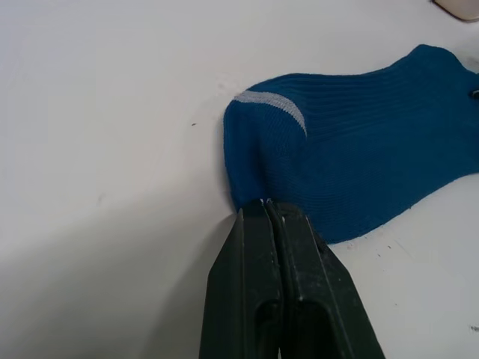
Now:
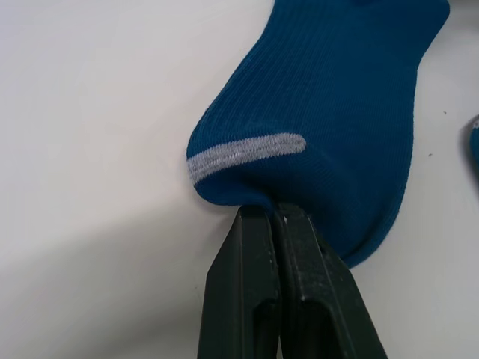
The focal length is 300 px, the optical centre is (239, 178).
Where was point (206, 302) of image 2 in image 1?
on the gripper
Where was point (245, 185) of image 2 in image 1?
moved
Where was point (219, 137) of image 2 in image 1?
moved
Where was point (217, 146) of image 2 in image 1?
moved
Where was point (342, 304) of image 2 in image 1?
on the gripper
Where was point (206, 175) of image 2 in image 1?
moved
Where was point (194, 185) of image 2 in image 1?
moved
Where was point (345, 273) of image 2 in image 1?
on the gripper
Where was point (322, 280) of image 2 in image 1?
on the gripper
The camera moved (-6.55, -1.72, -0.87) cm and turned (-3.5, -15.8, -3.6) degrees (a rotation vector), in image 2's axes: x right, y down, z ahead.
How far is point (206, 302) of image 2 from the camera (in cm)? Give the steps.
Same point in image 1: it moves with the camera, so can't triangulate
Estimated depth ≈ 5.9 cm
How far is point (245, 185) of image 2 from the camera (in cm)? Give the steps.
Same point in image 1: it moved, so can't triangulate
Estimated depth ≈ 9.2 cm
